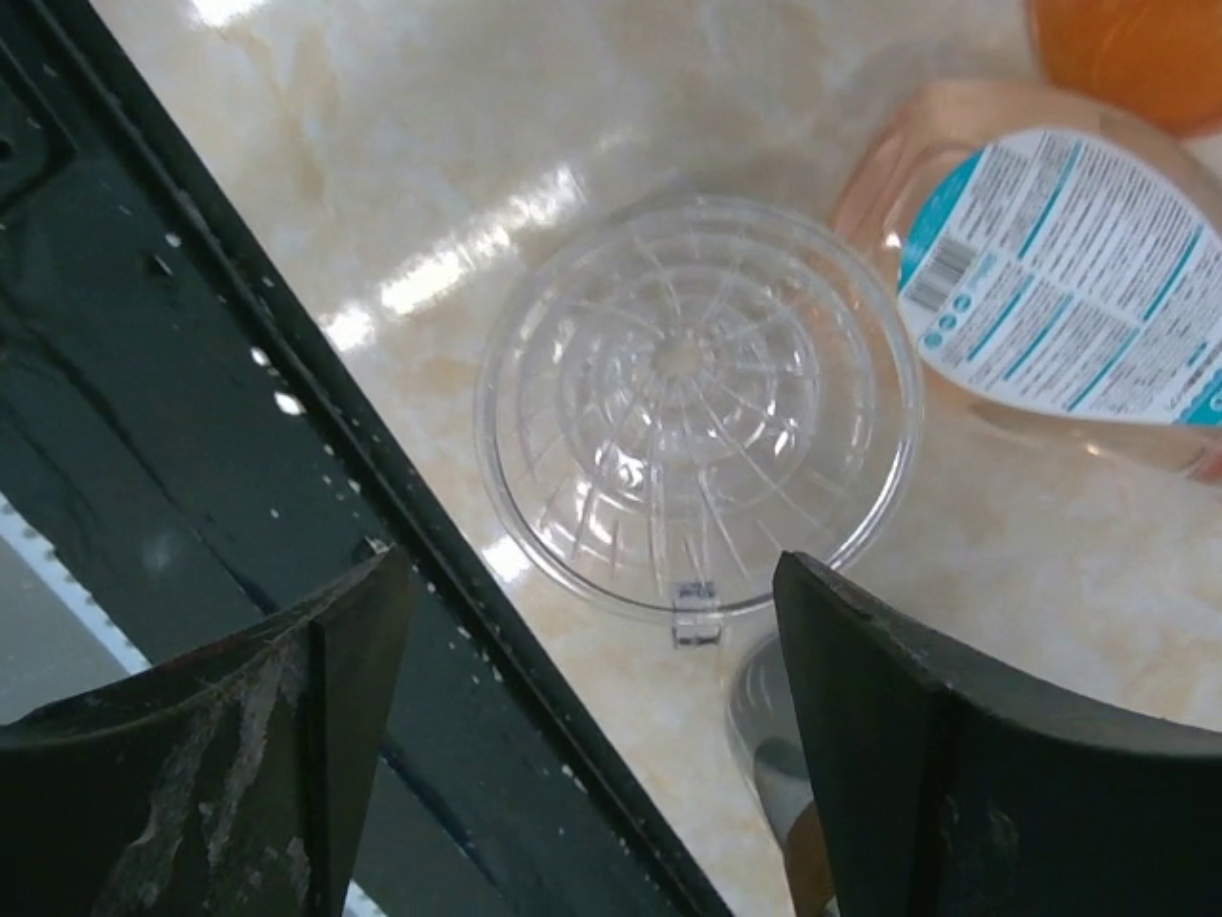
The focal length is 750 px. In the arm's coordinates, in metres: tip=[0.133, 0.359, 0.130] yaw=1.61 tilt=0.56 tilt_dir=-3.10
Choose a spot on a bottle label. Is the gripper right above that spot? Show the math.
Bottle label: pixel (1070, 249)
Going straight down, the gripper lands at: (597, 418)
Offset right in the image: about 0.121 m
Offset up in the image: about 0.060 m
Image right, in the arm's axes = (cos(yaw), sin(yaw)) = (cos(1.61), sin(1.61)) = (-0.039, 0.999)
Image up, in the arm's axes = (-sin(yaw), cos(yaw)) = (-0.999, -0.039)
Move = offset right * image right + offset up * image up = 0.121 * (-0.039, 0.999) + 0.060 * (-0.999, -0.039) = (-0.065, 0.119) m
New position = tip + move = (0.133, 0.359) + (-0.065, 0.119) = (0.068, 0.478) m
Length of the move = sqrt((-0.065)^2 + 0.119^2) = 0.136 m
Lined up (within 0.02 m)? 0.136 >= 0.02, so no
